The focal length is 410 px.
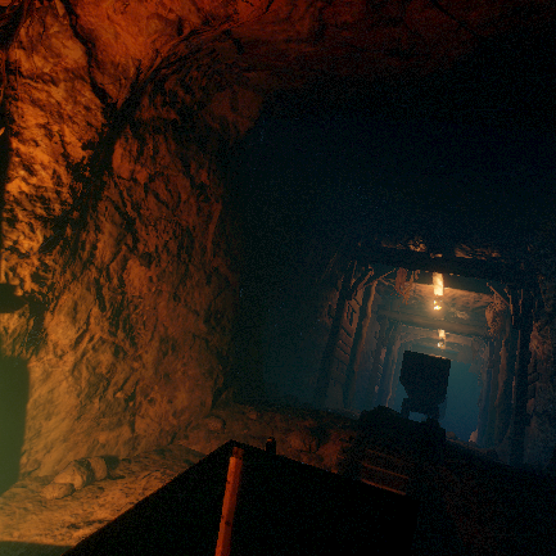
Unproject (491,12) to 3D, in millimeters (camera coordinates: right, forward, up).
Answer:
(1512, 2583, 1889)

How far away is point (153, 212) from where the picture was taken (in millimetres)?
4647

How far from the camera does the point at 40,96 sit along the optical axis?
10.4 feet

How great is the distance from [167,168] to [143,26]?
1.76 metres

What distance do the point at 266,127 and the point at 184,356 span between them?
4.08m

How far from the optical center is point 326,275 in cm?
1009

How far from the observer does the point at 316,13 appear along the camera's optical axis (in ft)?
10.4

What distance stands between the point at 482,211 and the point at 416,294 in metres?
6.64

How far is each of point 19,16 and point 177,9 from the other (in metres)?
1.34

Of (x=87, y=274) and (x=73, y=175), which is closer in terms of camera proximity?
(x=73, y=175)

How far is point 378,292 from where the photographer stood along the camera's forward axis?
1578 cm

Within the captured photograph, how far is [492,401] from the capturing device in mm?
13681

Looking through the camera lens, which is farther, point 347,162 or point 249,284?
point 347,162

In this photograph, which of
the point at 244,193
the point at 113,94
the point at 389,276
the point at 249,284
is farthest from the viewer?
the point at 389,276

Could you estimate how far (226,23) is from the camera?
3168 millimetres

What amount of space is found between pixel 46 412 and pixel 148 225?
203 cm

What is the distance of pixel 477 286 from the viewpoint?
37.1 feet

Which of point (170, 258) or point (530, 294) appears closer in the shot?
point (170, 258)

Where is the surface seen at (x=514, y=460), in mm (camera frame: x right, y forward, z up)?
(4584, 7819, -3500)

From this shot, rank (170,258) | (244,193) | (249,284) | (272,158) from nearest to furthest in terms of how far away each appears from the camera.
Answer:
(170,258)
(244,193)
(249,284)
(272,158)

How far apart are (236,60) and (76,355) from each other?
353cm

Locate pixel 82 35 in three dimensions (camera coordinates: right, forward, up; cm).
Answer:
(-141, 304, 178)

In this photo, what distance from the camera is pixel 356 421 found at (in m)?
5.51
